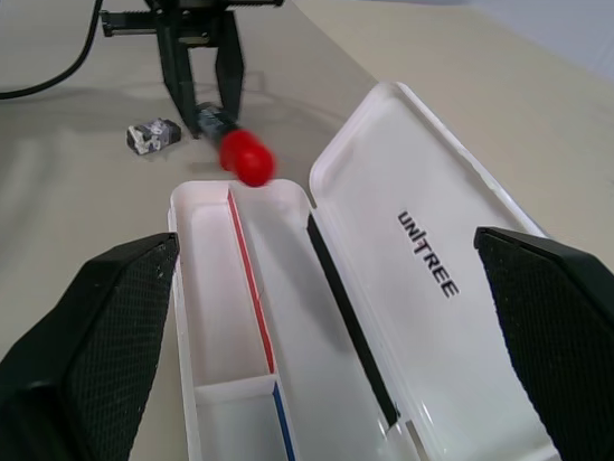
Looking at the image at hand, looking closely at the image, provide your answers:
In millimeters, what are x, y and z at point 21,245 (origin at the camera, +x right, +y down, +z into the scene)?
(-162, 9, 243)

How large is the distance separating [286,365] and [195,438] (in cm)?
5.4

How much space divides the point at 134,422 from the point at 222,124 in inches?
8.61

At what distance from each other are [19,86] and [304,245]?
0.947ft

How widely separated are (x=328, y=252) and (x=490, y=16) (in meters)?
0.78

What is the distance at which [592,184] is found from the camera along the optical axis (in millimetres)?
415

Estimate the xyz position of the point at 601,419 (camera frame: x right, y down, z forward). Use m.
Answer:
(0.043, 0.027, 0.065)

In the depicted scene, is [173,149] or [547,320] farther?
[173,149]

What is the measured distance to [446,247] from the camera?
209 millimetres

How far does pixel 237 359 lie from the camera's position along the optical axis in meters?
0.21

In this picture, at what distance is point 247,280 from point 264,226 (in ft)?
0.15

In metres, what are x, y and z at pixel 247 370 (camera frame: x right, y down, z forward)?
(-0.028, 0.066, 0.210)

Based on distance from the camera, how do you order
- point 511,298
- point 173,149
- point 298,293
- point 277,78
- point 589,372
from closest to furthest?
point 589,372, point 511,298, point 298,293, point 173,149, point 277,78

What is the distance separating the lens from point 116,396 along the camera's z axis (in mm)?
67

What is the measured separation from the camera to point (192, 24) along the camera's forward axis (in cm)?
28.2

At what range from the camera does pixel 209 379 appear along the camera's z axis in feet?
0.67

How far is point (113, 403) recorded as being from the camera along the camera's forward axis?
0.217ft

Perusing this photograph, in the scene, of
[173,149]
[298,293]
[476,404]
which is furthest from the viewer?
[173,149]

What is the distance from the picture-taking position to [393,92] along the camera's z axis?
0.26 m

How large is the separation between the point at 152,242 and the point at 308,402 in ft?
0.45

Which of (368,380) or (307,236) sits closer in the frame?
(368,380)

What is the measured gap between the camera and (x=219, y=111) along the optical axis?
29.0 cm

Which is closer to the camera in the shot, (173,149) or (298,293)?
(298,293)
